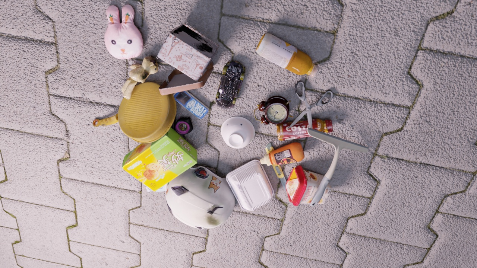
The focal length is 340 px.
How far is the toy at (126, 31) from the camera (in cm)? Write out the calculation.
Edge pixels: (126, 4), (126, 59)
Real span parallel to the image plane: about 16.7 cm
Span in pixels = 59 - 4 = 55 px
Depth = focal length * real span / span in pixels = 340 * 16.7 / 55 = 103.2 cm
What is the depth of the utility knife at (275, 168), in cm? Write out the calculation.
Edge pixels: (267, 144), (285, 189)
Real span parallel to the image plane: about 17.2 cm
Span in pixels = sqrt((285 - 267)^2 + (189 - 144)^2) = 48 px
Depth = focal length * real span / span in pixels = 340 * 17.2 / 48 = 121.8 cm
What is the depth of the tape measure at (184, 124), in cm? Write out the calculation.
Edge pixels: (173, 126), (192, 126)
Real span parallel to the image plane: about 6.6 cm
Span in pixels = 192 - 173 = 19 px
Depth = focal length * real span / span in pixels = 340 * 6.6 / 19 = 118.1 cm
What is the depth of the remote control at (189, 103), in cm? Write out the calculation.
Edge pixels: (176, 92), (205, 114)
Real span parallel to the image plane: about 12.0 cm
Span in pixels = sqrt((205 - 176)^2 + (114 - 92)^2) = 36 px
Depth = focal length * real span / span in pixels = 340 * 12.0 / 36 = 113.3 cm
